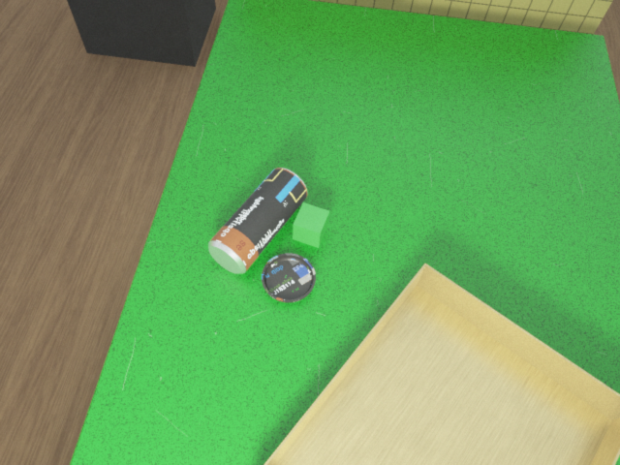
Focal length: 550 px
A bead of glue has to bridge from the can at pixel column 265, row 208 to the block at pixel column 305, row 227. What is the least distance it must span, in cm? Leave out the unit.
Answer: 0.5
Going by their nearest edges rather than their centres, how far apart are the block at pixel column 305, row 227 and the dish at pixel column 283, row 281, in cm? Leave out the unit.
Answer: 2.3
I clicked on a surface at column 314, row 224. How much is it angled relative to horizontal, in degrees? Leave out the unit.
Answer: 0
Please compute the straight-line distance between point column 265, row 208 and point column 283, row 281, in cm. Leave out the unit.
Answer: 8.6
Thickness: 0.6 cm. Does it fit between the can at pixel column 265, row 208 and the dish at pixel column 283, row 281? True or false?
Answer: True
